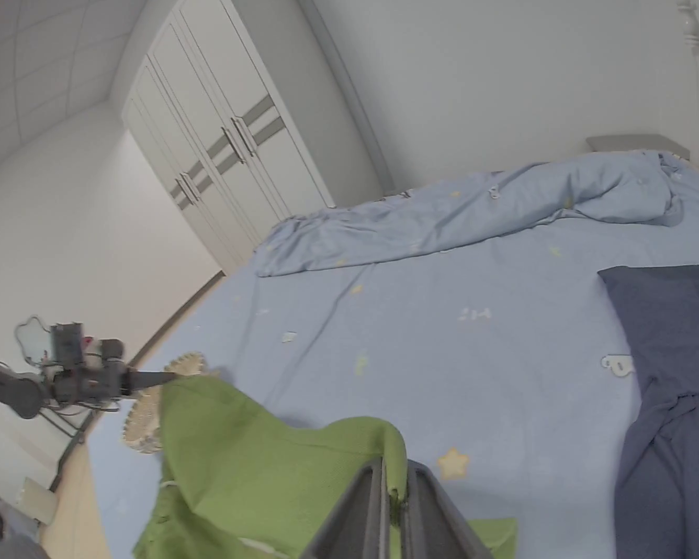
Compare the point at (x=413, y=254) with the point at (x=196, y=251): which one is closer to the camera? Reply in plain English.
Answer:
That would be the point at (x=413, y=254).
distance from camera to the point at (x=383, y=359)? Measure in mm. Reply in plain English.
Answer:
Somewhere near 410 mm.
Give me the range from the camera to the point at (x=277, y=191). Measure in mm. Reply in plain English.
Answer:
It's about 1524 mm away.
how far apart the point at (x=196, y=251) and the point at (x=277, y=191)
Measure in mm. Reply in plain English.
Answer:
1660 mm
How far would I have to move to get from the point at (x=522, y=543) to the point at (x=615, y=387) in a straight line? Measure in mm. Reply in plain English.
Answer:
I get 198 mm.
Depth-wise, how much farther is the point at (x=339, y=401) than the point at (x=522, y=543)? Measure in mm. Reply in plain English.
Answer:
The gap is 246 mm.
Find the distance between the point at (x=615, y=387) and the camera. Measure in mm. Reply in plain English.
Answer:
Looks like 196 mm.
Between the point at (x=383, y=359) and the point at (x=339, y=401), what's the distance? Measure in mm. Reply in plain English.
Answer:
~96 mm
